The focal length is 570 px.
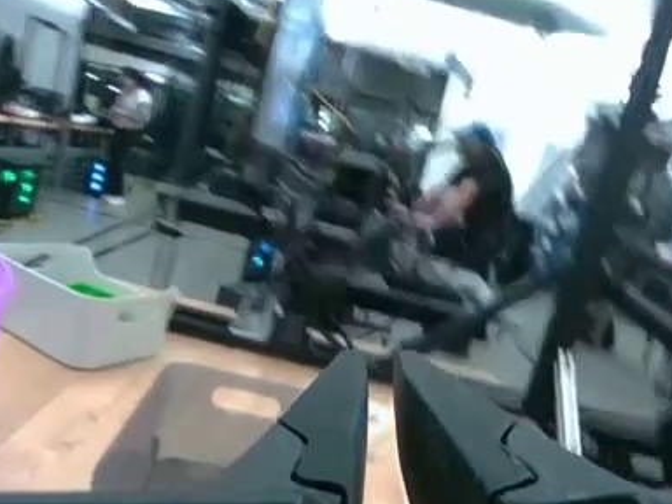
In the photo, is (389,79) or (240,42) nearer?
(240,42)

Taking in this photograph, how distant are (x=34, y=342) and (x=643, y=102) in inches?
30.94

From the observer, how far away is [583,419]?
792mm

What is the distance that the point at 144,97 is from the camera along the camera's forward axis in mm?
4710

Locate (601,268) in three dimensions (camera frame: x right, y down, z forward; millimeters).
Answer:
(350, 22, 755)

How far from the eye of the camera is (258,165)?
915mm

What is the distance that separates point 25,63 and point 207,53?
4.227 metres

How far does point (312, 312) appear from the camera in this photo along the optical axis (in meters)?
0.788

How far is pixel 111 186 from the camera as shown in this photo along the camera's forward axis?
15.766ft

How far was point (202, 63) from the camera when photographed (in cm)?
119.3

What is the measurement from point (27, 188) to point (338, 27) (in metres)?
2.701

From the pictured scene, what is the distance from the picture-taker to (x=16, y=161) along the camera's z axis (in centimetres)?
444.3

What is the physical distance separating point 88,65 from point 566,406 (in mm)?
4927

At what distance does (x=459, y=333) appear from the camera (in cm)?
76.6

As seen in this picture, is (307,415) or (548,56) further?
(548,56)

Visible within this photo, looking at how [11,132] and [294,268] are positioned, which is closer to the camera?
[294,268]

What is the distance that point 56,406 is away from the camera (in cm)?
49.0

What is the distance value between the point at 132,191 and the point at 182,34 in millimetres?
1365

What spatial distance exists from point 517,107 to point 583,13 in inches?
30.12

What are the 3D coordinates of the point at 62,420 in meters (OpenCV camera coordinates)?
(-0.233, 0.144, 0.470)

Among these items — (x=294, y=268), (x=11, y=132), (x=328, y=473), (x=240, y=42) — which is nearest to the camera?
(x=328, y=473)

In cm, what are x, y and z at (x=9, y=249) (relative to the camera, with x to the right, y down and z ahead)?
(-38.4, -0.3, 65.5)

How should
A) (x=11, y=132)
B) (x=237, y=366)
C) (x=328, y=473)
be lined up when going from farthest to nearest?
1. (x=11, y=132)
2. (x=237, y=366)
3. (x=328, y=473)
